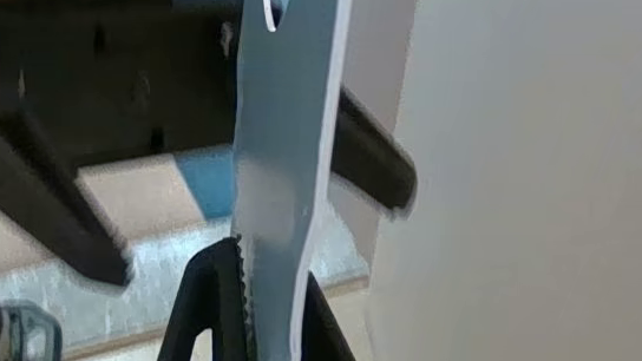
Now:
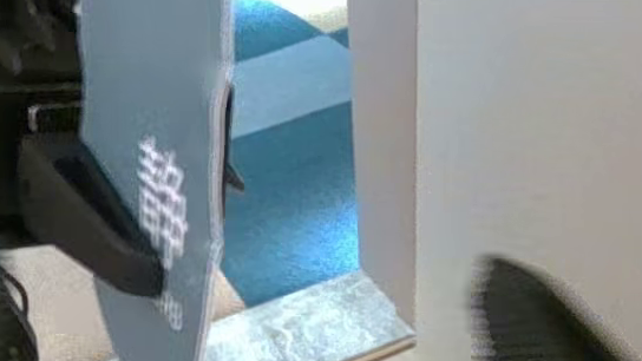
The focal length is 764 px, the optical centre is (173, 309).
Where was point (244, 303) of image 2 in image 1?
[203, 216]
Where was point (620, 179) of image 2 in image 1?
[607, 152]
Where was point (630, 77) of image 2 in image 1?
[639, 46]
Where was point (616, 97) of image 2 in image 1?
[620, 65]
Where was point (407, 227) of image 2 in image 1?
hidden
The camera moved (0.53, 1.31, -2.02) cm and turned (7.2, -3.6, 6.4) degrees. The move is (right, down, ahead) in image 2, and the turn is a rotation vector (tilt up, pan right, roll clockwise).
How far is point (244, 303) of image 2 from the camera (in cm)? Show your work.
Match in image 1: (203, 216)
Lens distortion: small
With the camera's turn undone = (203, 216) rotated by (-7.2, 3.6, -6.4) degrees = (246, 307)
Shift in y = 307 − 303 = 4 px, too small to triangulate
Depth ≈ 156.9 cm
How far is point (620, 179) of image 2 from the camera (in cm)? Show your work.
Match in image 1: (607, 152)
Lens distortion: small
With the camera's turn undone = (607, 152) rotated by (-7.2, 3.6, -6.4) degrees = (647, 195)
Shift in x = 647 − 620 = 27 px
Pixels from centre = 647 − 173 = 474 px
Depth = (focal length × move right − pixels from centre × move ahead) ÷ shift = (764 × 0.53 − 474 × (-2.02)) ÷ 27 = (404.92 − (-957.48)) ÷ 27 = 1362.4 ÷ 27 = 50.5 cm
